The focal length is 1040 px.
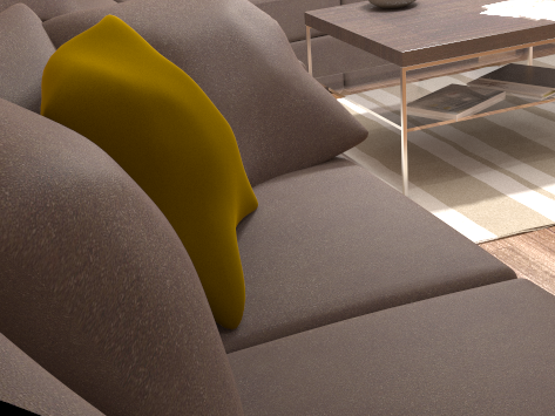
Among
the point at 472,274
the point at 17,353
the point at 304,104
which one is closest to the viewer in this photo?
the point at 17,353

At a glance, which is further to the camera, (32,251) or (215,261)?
(215,261)

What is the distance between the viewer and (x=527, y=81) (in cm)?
420

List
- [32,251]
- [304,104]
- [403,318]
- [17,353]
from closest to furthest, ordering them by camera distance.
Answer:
1. [17,353]
2. [32,251]
3. [403,318]
4. [304,104]

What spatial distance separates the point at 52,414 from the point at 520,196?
3.19 metres

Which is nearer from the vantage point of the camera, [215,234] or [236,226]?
[215,234]

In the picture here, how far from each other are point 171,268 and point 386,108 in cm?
271

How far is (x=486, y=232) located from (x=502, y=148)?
85 cm

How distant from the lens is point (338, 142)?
275cm

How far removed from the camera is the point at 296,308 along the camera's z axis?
6.60 feet

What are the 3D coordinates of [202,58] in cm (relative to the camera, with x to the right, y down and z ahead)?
(-19, -37, 258)

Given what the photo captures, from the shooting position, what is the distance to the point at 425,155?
14.2 ft

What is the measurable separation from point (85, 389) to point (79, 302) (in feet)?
0.39

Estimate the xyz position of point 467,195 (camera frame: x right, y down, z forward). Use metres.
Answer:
(0.70, -0.05, 3.91)

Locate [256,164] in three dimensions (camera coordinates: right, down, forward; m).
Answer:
(-0.05, -0.11, 2.56)

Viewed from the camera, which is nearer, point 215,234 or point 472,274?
point 215,234

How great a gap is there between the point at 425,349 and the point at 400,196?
2.48 ft

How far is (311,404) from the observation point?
5.50 ft

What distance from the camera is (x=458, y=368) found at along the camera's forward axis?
173 centimetres

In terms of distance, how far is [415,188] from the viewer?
4.00 m

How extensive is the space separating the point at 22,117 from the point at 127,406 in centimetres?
48

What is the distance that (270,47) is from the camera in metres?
2.74

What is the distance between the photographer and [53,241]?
4.01 feet
